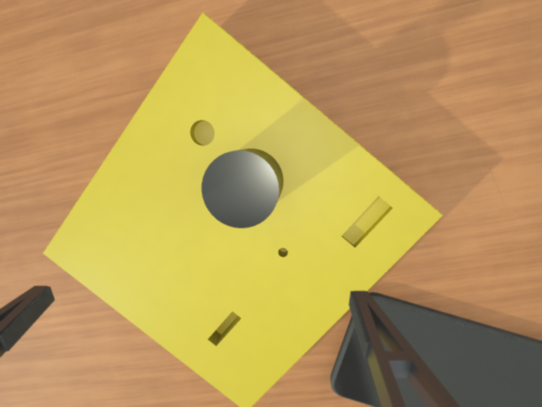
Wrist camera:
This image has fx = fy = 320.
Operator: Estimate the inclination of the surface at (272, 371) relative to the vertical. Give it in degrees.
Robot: 90
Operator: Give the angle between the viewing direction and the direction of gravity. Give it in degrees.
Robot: 13
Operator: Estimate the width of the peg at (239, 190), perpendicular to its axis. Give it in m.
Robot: 0.03
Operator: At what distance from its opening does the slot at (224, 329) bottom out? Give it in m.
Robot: 0.01
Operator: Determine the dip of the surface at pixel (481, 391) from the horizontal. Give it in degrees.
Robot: 0
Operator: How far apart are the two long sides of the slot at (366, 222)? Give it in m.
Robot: 0.01
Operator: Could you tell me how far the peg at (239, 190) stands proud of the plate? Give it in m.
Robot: 0.03
